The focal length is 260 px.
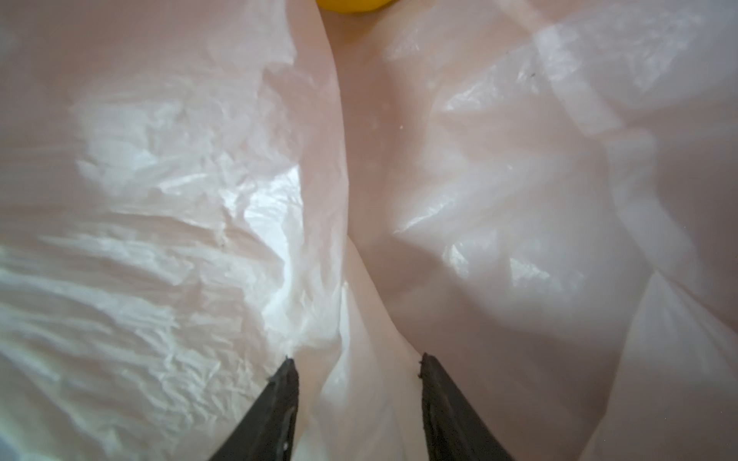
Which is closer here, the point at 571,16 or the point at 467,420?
the point at 467,420

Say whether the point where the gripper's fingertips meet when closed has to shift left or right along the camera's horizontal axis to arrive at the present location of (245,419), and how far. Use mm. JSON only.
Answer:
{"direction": "left", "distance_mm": 28}

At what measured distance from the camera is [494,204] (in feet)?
0.357

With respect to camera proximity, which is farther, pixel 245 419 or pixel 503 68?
pixel 503 68

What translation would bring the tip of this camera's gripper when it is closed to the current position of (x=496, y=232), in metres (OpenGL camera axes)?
(0.059, 0.047, -0.016)

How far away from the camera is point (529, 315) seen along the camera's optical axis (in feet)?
0.357

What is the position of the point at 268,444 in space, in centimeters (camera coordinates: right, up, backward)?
(-2.3, -5.2, -6.5)

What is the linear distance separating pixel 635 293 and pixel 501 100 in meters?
0.086

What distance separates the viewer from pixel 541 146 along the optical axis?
4.06 inches

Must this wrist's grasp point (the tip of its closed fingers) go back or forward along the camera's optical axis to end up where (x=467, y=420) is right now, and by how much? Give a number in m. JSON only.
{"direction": "back", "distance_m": 0.030}

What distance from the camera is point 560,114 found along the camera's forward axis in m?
0.103

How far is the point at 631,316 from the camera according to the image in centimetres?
9.7

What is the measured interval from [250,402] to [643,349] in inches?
6.59

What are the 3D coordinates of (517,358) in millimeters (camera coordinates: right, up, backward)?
(67, -54, -110)

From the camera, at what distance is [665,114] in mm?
92

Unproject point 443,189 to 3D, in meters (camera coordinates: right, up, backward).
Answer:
(0.036, 0.014, -0.112)

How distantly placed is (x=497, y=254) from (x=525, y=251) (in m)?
0.011

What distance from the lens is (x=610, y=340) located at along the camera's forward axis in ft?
0.326

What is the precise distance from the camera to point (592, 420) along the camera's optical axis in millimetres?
100

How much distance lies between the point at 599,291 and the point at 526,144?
0.061 m

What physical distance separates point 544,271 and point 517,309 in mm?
19

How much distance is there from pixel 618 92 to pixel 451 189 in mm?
68

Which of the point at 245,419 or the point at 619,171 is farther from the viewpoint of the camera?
the point at 619,171

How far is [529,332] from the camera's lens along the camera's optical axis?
10.9 centimetres

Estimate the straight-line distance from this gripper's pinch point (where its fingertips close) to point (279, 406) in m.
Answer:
0.031
